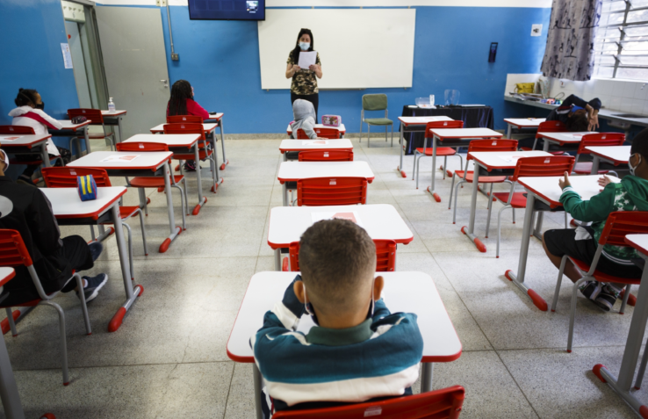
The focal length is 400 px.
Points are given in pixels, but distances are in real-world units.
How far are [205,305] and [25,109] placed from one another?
3.86 m

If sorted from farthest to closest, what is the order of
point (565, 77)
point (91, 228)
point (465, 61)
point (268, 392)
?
point (465, 61) > point (565, 77) > point (91, 228) > point (268, 392)

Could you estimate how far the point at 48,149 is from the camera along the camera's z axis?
4.52 metres

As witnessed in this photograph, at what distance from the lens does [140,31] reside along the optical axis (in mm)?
7271

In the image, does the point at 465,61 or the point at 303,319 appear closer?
the point at 303,319

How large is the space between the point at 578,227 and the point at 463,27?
6.47 meters

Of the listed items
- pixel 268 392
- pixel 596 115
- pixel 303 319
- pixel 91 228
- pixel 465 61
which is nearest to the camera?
pixel 268 392

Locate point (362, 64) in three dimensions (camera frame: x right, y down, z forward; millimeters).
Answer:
(723, -2742, 7607)

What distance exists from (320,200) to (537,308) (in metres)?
1.55

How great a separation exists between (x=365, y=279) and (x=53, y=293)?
1760 mm

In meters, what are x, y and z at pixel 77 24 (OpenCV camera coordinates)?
(-4.50, -3.39, 7.39)

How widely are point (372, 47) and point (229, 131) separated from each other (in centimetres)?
318

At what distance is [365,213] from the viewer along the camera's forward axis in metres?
2.10

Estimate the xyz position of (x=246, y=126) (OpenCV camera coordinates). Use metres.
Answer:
(-1.53, -1.65, 7.95)

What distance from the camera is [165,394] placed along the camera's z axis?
6.26 ft

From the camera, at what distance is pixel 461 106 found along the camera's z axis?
689cm

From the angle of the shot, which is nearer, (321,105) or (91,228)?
(91,228)

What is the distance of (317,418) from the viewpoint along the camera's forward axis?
842mm

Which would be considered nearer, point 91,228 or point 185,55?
point 91,228

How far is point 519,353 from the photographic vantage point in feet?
7.07

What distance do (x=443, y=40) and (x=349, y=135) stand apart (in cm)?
250

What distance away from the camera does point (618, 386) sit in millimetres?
1875

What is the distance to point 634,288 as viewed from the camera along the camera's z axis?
2815 mm
